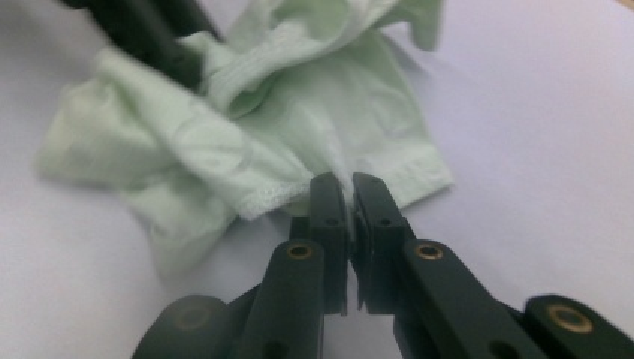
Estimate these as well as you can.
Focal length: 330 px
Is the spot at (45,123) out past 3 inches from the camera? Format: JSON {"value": true}
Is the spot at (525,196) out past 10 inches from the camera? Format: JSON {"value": false}
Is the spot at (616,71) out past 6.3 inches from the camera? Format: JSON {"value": true}
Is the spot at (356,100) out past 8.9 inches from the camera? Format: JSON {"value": false}
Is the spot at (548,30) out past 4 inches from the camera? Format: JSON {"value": true}
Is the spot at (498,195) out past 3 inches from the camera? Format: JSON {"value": true}
